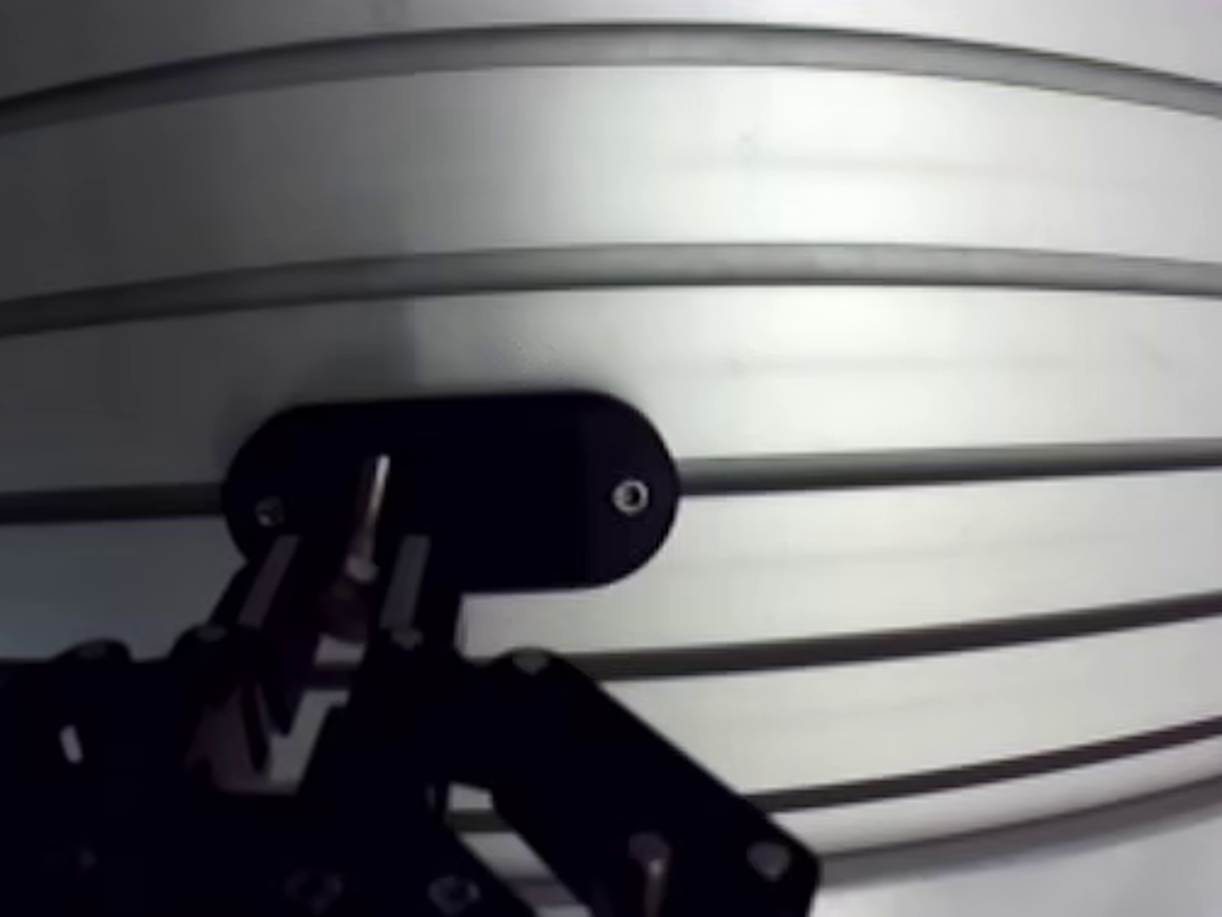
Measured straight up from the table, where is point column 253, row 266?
Measured up from the table, point column 253, row 266 is at 0.0 centimetres.
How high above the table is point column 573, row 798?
Measured up from the table, point column 573, row 798 is at 11.2 centimetres.
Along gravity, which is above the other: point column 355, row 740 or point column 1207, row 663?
The one that's higher is point column 355, row 740.
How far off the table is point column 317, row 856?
Measured up from the table, point column 317, row 856 is at 13.8 centimetres.
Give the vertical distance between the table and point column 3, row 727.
Measured up from the table, point column 3, row 727 is at 11.3 centimetres.
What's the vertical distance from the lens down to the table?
The lens's height over the table is 20.6 centimetres.
